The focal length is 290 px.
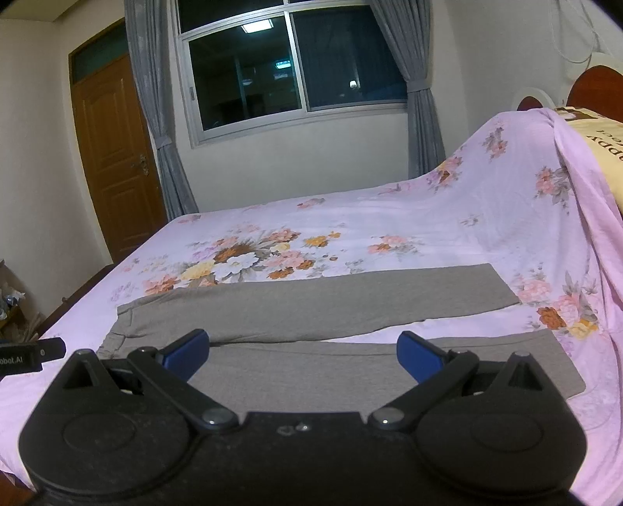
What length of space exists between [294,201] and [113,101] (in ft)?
6.44

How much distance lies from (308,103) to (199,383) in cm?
202.9

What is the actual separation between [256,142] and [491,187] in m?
1.73

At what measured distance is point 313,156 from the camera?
78.56 inches

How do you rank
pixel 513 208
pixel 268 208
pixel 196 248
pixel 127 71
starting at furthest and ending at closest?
pixel 127 71
pixel 268 208
pixel 196 248
pixel 513 208

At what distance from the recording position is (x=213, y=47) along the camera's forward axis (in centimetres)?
169.0

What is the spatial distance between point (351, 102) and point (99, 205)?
2.40 metres

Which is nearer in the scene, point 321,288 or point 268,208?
point 321,288

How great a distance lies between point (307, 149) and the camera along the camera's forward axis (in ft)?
6.50

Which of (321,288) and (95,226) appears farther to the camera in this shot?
(95,226)

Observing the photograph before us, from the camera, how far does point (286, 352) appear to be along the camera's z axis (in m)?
0.44

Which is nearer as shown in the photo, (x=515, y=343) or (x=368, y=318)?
(x=515, y=343)

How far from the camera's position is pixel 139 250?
110.1 centimetres

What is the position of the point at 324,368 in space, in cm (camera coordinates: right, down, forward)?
(2.8, 14.9, 40.2)

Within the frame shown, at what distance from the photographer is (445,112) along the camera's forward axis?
1741mm

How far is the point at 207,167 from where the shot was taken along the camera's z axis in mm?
2063

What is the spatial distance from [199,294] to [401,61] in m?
1.96

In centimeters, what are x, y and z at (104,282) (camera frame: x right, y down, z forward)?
(-72.0, 6.3, 85.6)

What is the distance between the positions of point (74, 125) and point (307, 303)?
290.9 cm

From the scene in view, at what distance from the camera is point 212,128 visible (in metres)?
1.99

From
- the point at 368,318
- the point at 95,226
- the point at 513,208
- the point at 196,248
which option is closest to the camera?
the point at 368,318

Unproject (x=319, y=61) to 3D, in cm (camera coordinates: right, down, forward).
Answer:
(9.8, -148.9, 174.3)

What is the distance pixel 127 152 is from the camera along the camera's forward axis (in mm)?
1980
